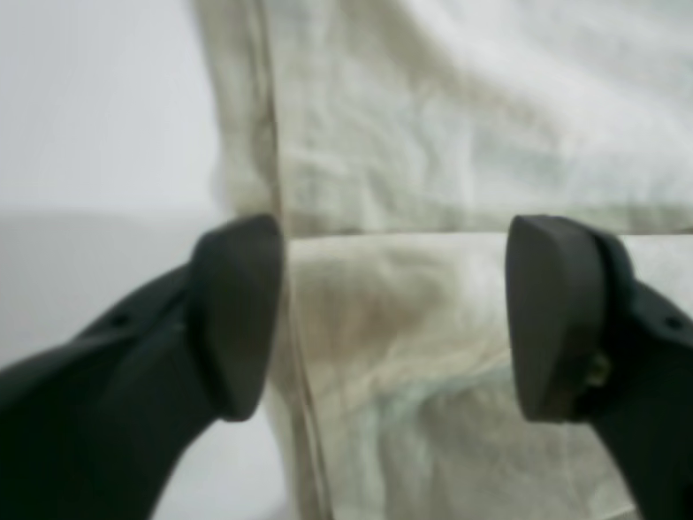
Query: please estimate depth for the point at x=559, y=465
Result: About 14.4 centimetres.
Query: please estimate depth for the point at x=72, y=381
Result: About 6.5 centimetres.
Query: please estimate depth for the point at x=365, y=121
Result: About 15.5 centimetres.
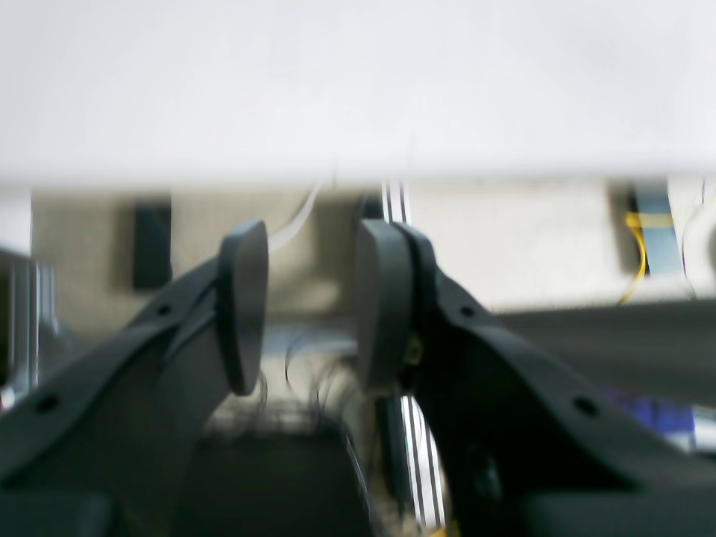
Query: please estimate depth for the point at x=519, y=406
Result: About 6.8 centimetres.
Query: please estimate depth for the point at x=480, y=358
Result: About 7.8 centimetres.
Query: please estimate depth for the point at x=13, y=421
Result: About 5.3 centimetres.
